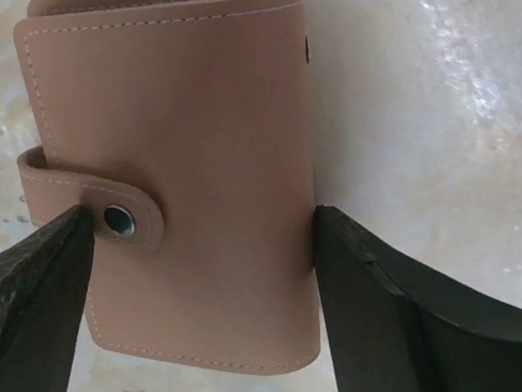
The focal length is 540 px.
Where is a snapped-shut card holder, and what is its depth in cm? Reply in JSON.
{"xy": [191, 137], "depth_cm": 12.7}
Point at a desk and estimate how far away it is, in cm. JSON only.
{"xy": [500, 26], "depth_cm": 13.3}
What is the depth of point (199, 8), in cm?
11.7
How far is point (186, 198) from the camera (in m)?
0.134
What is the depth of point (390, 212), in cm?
15.4
